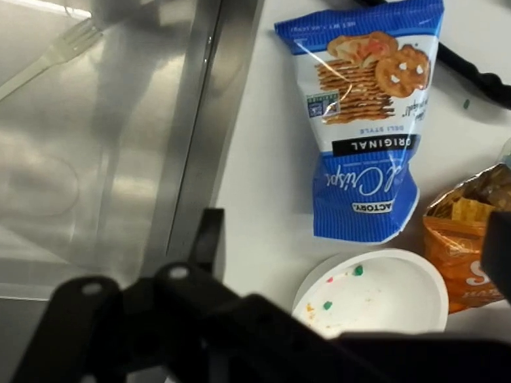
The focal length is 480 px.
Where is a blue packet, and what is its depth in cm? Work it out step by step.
Pixel: (362, 50)
Opposite edges: (358, 9), (397, 233)
Size in pixels = √((397 − 358)² + (233 − 9)²) = 227 px
Physical size ≈ 16.2 cm
Distance from the camera = focal length × physical size ÷ size in pixels = 480 × 16.2 ÷ 227 = 34.3 cm
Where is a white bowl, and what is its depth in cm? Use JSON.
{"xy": [388, 300], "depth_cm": 46.6}
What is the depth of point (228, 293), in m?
0.105
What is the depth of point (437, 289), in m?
0.413
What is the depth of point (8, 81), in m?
0.489
